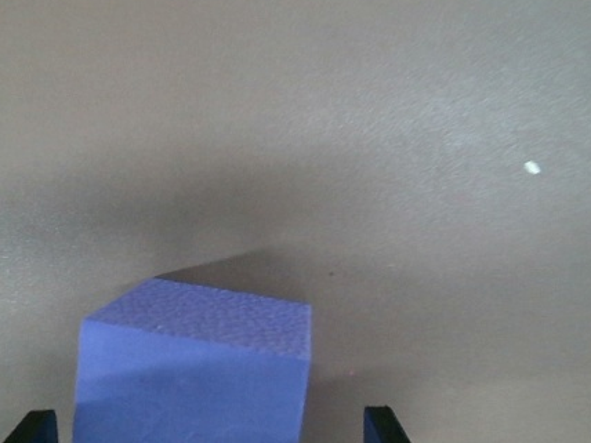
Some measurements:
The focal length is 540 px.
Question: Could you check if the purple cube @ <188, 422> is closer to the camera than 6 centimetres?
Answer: No.

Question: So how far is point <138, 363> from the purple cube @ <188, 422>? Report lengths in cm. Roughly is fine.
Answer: The distance is about 2 centimetres.

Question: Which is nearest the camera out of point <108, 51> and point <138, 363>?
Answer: It's point <138, 363>.

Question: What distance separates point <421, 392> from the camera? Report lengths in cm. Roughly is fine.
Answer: Estimated at 19 centimetres.

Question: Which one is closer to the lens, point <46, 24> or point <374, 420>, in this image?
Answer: Point <374, 420> is nearer the lens.

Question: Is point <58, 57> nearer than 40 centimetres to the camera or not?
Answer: Yes.

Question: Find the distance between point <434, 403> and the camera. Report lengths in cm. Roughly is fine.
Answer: Somewhere near 19 centimetres.

